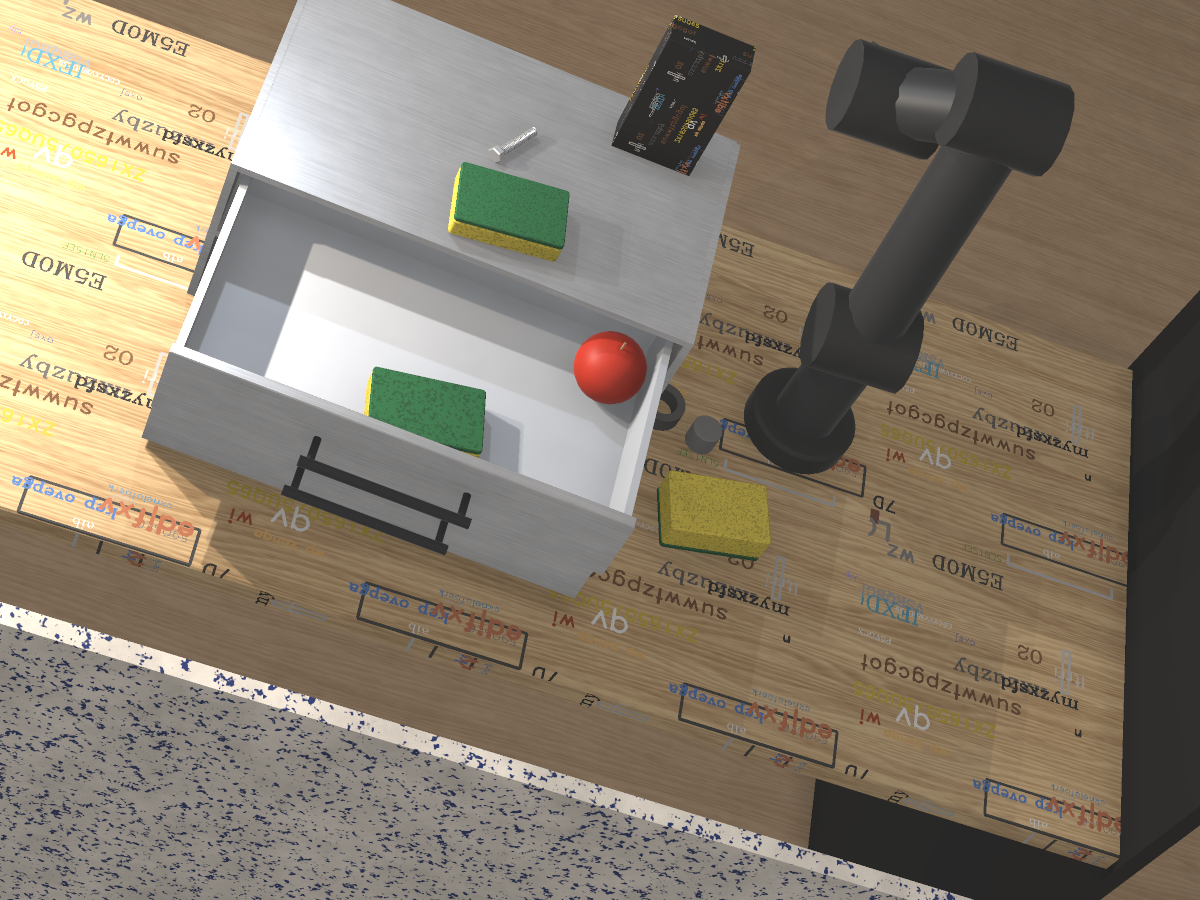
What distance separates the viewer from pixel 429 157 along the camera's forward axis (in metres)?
2.388

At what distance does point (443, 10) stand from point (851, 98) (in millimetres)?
1883

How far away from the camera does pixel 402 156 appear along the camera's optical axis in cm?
237.7

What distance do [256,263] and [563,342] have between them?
1.052 ft

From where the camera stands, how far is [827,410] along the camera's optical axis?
2.557 metres

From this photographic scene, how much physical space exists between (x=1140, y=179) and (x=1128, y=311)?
32.7cm

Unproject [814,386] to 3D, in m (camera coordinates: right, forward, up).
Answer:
(0.226, 2.540, 0.067)

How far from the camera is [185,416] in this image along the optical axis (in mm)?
2253

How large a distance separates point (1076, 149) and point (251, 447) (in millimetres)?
2488

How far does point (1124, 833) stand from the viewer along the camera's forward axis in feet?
8.204

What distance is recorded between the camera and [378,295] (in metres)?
2.407

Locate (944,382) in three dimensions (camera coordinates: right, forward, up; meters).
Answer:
(0.395, 2.761, 0.077)

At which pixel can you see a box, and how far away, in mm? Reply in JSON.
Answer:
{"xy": [683, 95], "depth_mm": 2401}

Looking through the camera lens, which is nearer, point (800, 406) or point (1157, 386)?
point (800, 406)

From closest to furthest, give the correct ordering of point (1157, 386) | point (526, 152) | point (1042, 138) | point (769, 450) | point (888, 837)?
point (1042, 138) < point (526, 152) < point (769, 450) < point (1157, 386) < point (888, 837)

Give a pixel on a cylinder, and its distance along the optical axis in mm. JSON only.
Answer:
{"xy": [703, 434], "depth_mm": 2567}

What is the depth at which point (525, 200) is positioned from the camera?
2.364 m

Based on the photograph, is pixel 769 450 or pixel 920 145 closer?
pixel 920 145

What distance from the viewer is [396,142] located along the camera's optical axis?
7.823 ft
